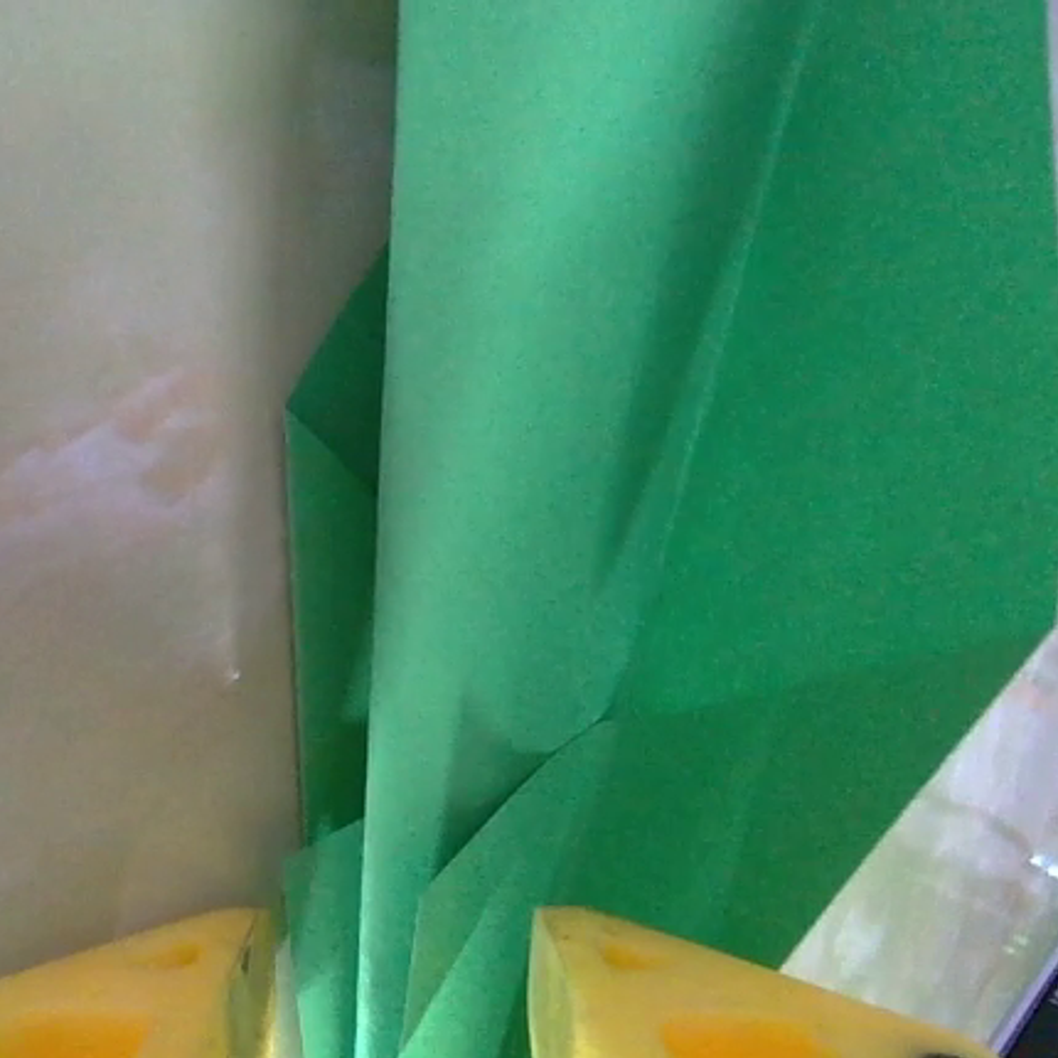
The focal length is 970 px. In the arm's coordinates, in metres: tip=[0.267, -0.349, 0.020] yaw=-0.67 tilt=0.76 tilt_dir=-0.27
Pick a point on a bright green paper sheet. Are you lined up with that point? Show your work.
Bright green paper sheet: at (709, 493)
Where the gripper would land if lowered vertically: (389, 885)
Gap right in the image ≈ 0.036 m
Gap up in the image ≈ 0.037 m
Image right, in the arm's axes = (cos(yaw), sin(yaw)) = (cos(-0.67), sin(-0.67)) = (0.784, -0.621)
Image up, in the arm's axes = (-sin(yaw), cos(yaw)) = (0.621, 0.784)
Move = gap right · image right + gap up · image up = 0.036 · (0.784, -0.621) + 0.037 · (0.621, 0.784) = (0.051, 0.007) m
New position = tip + move = (0.267, -0.349) + (0.051, 0.007) = (0.318, -0.342) m
Distance to move = √(0.051² + 0.007²) = 0.051 m
Lined up (within 0.02 m)? 0.051 ≥ 0.02, so no
